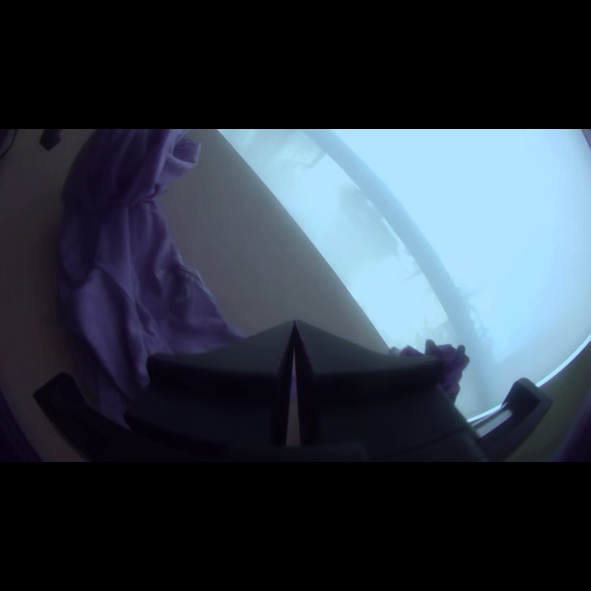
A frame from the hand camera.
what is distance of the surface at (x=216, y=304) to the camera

It's roughly 9.3 inches from the lens.

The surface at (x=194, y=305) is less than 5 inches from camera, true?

No.

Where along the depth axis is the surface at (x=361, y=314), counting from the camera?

That's 16.8 inches.

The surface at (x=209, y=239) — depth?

Depth: 11.0 inches.

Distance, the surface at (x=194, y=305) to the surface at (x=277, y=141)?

Straight line: 23.6 inches.

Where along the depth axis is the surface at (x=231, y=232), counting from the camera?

Roughly 12.4 inches.

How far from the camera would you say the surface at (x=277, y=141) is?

Looks like 23.4 inches.

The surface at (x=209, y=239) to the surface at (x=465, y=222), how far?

Straight line: 22.3 inches.

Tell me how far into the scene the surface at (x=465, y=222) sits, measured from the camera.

About 15.5 inches.

